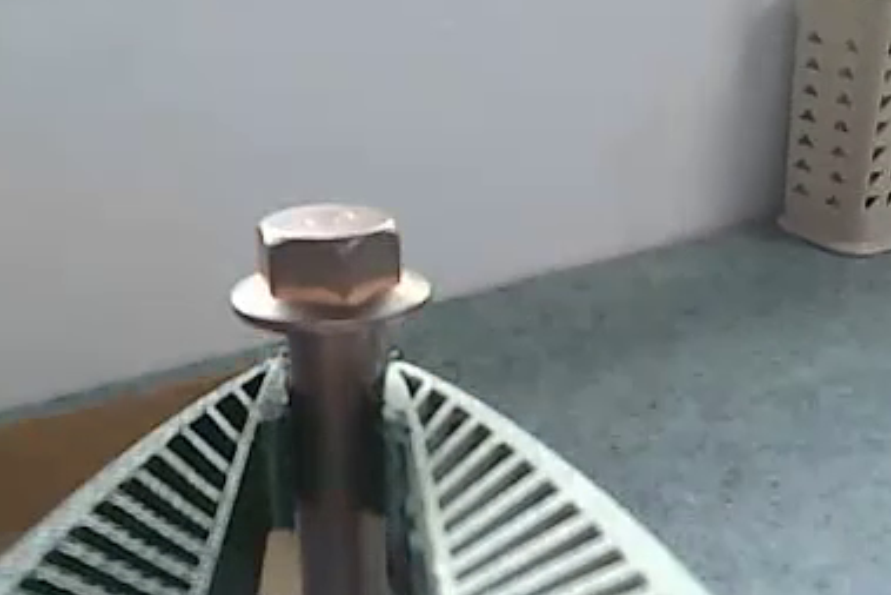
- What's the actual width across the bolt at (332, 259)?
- About 1.6 centimeters, judging by the image.
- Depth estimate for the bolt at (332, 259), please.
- About 11.4 centimeters from the camera.
